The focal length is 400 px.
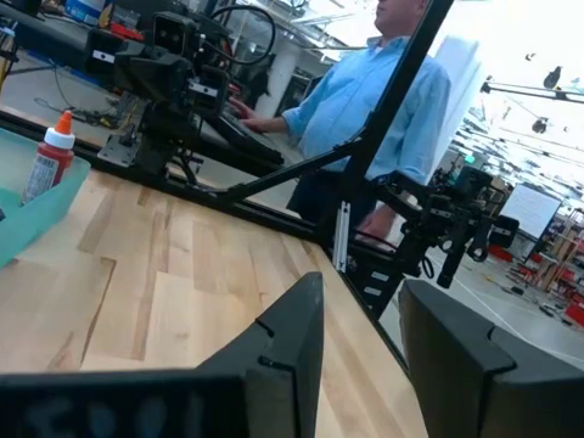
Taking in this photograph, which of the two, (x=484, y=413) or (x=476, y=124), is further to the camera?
(x=476, y=124)

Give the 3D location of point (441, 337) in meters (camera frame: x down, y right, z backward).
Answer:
(0.023, 0.029, -0.074)

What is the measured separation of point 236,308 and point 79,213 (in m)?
0.182

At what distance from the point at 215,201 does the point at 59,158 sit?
0.213m

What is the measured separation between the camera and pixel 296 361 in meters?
0.060

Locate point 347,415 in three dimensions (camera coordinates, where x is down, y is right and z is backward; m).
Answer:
(0.166, 0.047, -0.327)

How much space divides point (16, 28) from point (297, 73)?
2.968 m

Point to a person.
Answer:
(363, 110)

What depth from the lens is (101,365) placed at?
0.272 meters

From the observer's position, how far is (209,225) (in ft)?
1.688

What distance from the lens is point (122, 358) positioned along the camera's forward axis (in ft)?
0.929

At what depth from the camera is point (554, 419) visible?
44 mm

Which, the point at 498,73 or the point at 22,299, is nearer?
the point at 22,299

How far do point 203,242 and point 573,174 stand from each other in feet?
13.158

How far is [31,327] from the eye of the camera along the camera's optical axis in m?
0.275

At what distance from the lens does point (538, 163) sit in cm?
355.0

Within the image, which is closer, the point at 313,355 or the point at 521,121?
the point at 313,355

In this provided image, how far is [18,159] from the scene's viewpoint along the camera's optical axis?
1.503 feet
